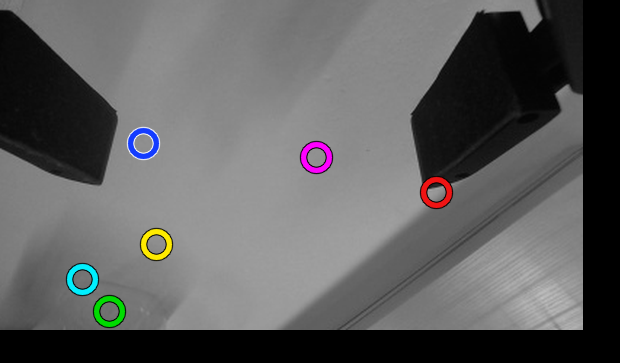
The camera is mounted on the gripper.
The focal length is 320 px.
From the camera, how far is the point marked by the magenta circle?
0.176 m

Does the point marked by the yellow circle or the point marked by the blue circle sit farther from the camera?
The point marked by the yellow circle

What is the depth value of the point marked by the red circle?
0.194 m

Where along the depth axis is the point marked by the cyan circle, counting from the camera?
0.218 m

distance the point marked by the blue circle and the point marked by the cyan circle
0.127 m

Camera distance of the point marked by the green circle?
0.218 m

